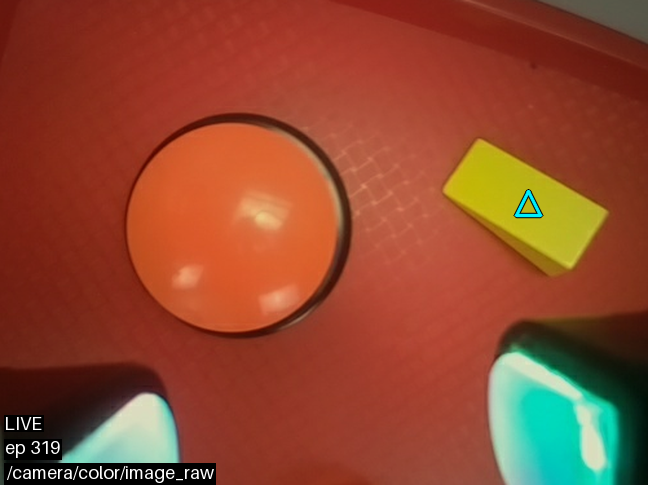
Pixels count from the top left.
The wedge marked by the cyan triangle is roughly 3.3 cm across.
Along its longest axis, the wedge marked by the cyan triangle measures 6.3 cm.
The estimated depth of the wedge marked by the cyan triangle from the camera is 17.8 cm.
